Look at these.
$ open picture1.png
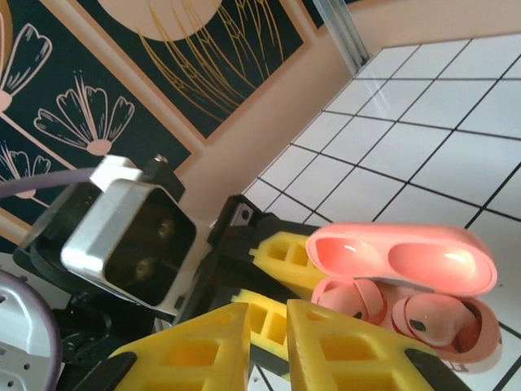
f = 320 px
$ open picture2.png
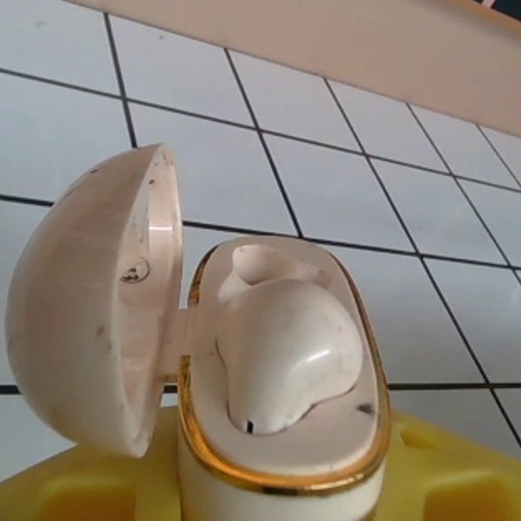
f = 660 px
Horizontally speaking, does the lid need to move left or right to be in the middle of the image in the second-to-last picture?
left
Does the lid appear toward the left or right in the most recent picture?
left
